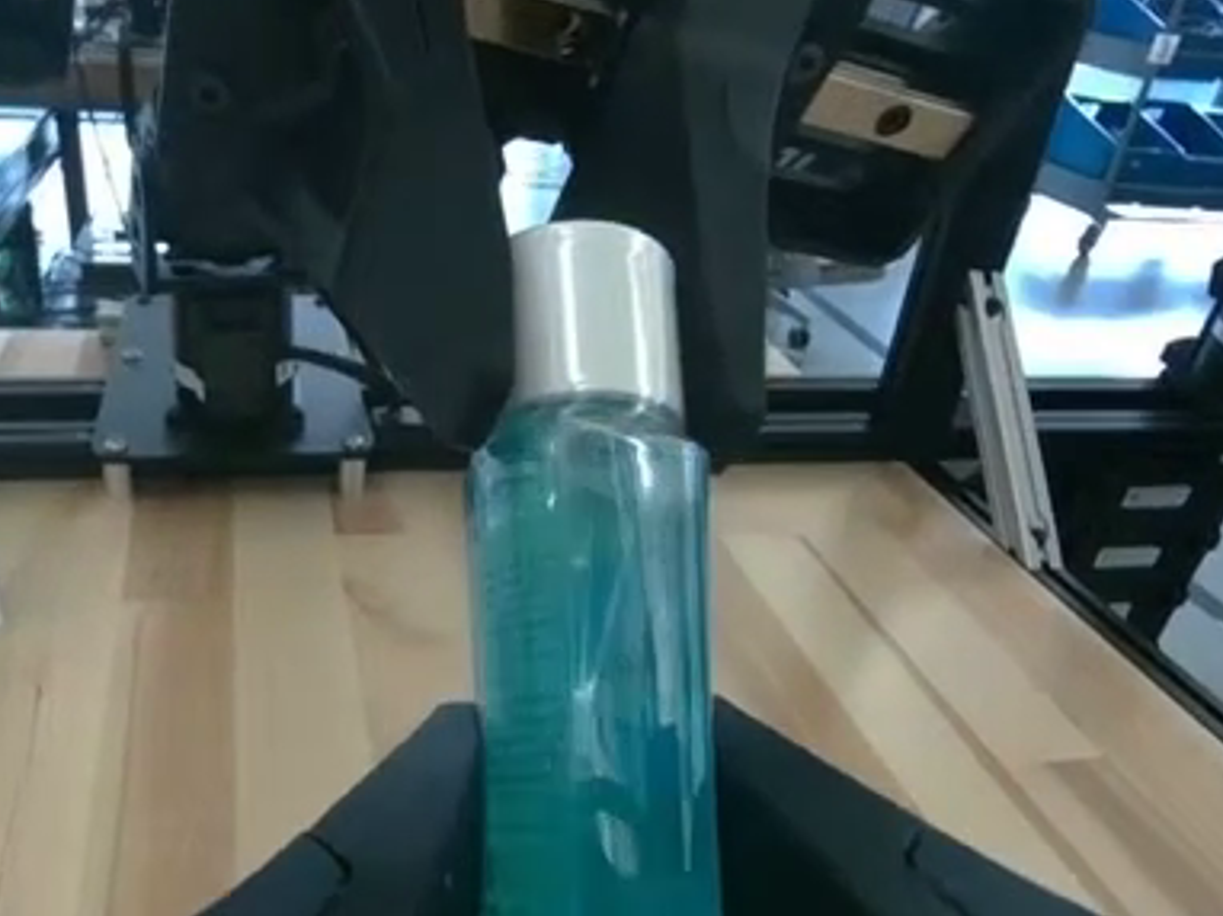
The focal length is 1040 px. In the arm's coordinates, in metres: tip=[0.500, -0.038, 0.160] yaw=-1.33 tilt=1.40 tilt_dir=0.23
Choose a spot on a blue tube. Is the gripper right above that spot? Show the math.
Blue tube: at (590, 712)
Spot straight below the gripper: (589, 741)
Gap right in the image ≈ -0.002 m
Gap up in the image ≈ -0.013 m (measured in the arm's xy plane; from this camera angle, the point appears above the landing spot)
Image right, in the arm's axes = (cos(yaw), sin(yaw)) = (cos(-1.33), sin(-1.33)) = (0.238, -0.971)
Image up, in the arm's axes = (-sin(yaw), cos(yaw)) = (0.971, 0.238)
Move = gap right · image right + gap up · image up = -0.002 · (0.238, -0.971) + (-0.013) · (0.971, 0.238) = (-0.013, -0.001) m
New position = tip + move = (0.500, -0.038) + (-0.013, -0.001) = (0.487, -0.039) m
Length of the move = √((-0.013)² + (-0.001)²) = 0.013 m
Lined up (within 0.02 m)? 0.013 < 0.02, so yes
